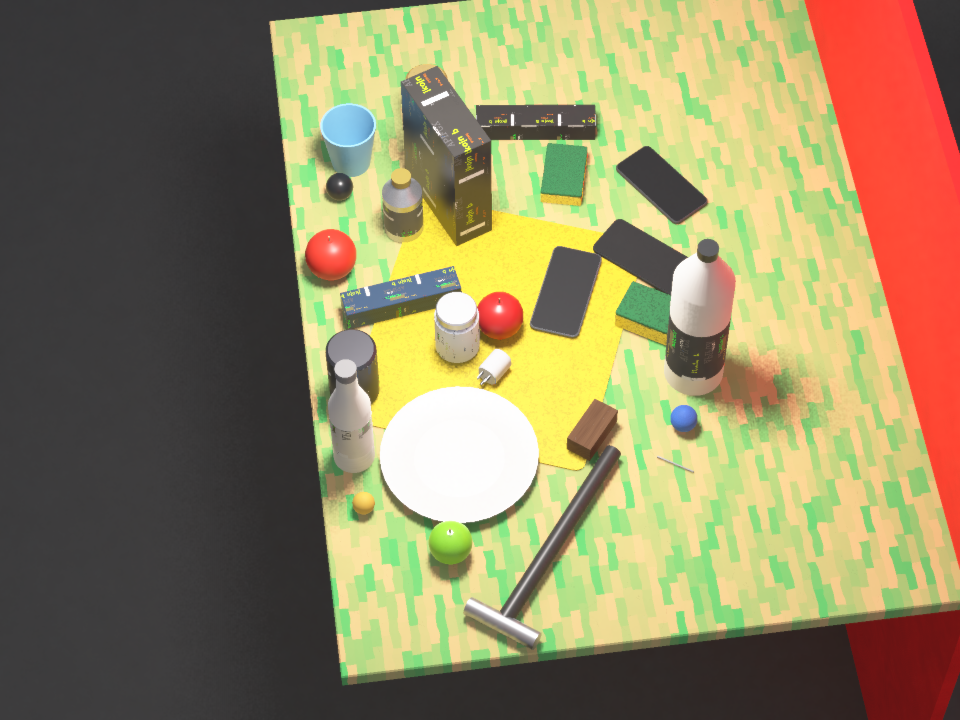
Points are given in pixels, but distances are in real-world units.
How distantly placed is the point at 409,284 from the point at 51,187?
1.383m

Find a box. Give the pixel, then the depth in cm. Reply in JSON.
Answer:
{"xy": [398, 297], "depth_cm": 358.9}

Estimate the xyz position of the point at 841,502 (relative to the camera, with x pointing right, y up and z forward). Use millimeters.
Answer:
(517, -204, 3436)

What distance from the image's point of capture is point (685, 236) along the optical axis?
369.7 cm

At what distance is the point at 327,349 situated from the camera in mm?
3454

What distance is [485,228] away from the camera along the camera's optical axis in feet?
12.102

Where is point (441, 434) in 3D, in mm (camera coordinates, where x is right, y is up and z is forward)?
(-56, -108, 3497)

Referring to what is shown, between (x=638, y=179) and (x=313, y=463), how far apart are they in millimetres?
971

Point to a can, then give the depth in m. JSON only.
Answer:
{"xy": [358, 353], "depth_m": 3.449}

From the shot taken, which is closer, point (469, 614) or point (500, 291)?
point (469, 614)

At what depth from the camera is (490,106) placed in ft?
12.444

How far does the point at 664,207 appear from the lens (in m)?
3.717

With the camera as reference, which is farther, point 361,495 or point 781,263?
point 781,263

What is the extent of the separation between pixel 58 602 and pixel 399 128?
1092 mm

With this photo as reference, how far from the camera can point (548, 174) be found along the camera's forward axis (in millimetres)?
3730

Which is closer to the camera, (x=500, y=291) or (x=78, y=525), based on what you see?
(x=500, y=291)

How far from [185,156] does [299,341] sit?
0.508 metres

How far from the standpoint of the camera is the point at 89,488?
14.331 ft

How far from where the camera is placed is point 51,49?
4942mm
